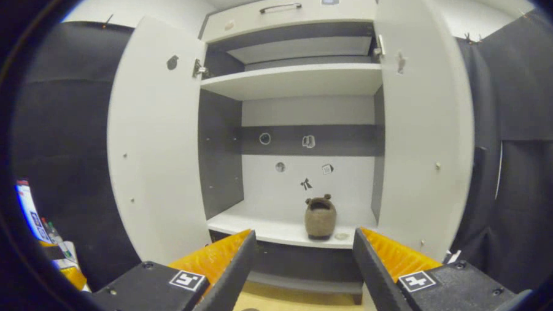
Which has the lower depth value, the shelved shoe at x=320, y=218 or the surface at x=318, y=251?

The shelved shoe at x=320, y=218 sits closer.

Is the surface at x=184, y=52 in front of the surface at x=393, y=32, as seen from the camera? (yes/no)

No.

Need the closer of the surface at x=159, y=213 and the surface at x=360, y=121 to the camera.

That's the surface at x=159, y=213.

